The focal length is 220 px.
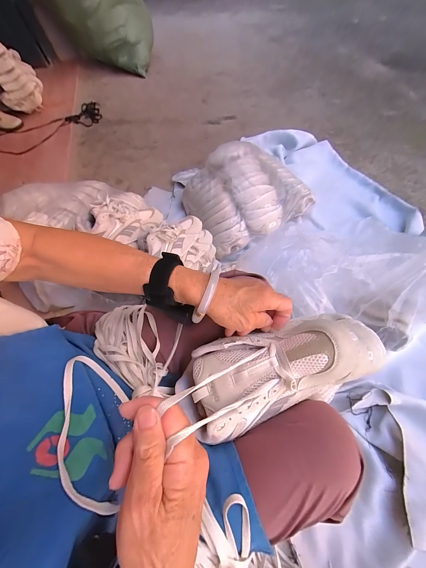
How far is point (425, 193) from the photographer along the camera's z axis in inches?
39.75

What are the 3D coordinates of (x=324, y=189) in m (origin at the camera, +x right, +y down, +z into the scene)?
(0.524, -0.445, 1.040)

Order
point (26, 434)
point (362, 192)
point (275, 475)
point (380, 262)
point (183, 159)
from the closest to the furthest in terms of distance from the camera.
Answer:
point (26, 434) < point (275, 475) < point (380, 262) < point (362, 192) < point (183, 159)

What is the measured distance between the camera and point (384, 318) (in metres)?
0.586

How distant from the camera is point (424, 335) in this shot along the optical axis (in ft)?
2.236

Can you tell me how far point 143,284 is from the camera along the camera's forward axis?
24.8 cm

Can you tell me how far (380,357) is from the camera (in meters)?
0.288

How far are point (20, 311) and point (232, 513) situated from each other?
309 millimetres

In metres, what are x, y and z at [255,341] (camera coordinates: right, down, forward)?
(0.052, 0.071, 0.274)

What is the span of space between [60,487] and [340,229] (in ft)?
3.627

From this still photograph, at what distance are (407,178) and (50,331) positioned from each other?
1495 mm

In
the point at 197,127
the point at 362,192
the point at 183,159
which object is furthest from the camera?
the point at 197,127

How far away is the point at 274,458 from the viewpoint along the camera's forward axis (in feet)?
0.805

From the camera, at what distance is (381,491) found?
537 millimetres

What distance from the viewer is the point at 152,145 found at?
3.939 ft

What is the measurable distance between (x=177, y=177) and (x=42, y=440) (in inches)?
43.30

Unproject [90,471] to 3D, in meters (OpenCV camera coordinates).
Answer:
(-0.113, 0.174, 0.205)

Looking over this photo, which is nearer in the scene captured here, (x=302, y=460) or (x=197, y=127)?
(x=302, y=460)

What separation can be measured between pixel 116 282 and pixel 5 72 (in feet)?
6.307

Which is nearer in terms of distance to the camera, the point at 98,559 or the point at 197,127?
the point at 98,559

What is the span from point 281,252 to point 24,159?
1614 millimetres

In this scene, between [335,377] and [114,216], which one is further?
[114,216]

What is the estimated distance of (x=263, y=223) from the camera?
0.797m
